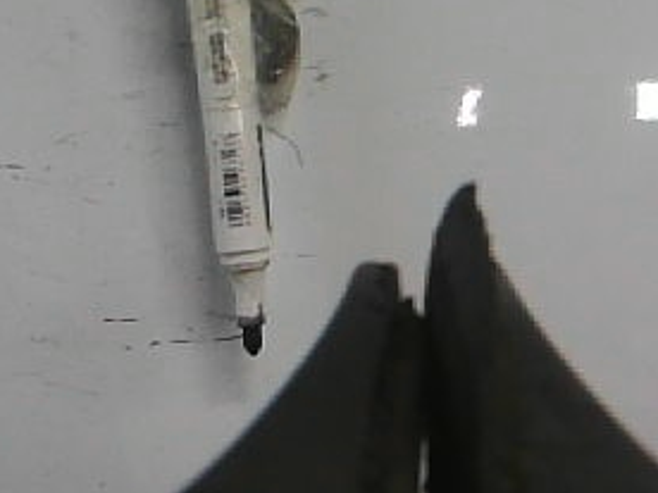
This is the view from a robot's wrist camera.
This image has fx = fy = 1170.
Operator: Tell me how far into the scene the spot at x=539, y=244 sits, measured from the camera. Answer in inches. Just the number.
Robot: 12.6
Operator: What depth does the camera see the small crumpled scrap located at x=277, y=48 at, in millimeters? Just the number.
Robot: 311
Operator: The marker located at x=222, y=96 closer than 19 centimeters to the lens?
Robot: no
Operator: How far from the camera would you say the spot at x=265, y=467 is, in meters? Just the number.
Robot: 0.084
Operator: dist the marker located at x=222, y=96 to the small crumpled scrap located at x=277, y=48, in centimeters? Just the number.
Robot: 2.3
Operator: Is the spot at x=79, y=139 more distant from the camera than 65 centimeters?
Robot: no
